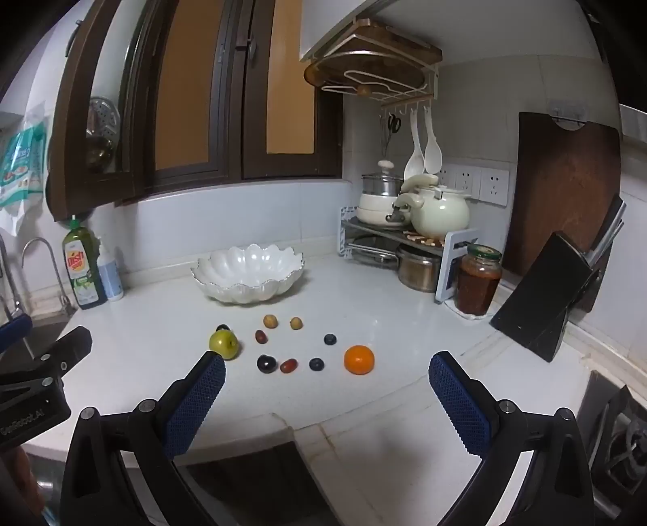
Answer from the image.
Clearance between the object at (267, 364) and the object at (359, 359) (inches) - 4.0 inches
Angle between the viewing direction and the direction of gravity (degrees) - 70°
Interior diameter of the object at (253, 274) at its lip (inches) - 10.5 inches
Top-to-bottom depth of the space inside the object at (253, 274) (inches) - 2.6 inches
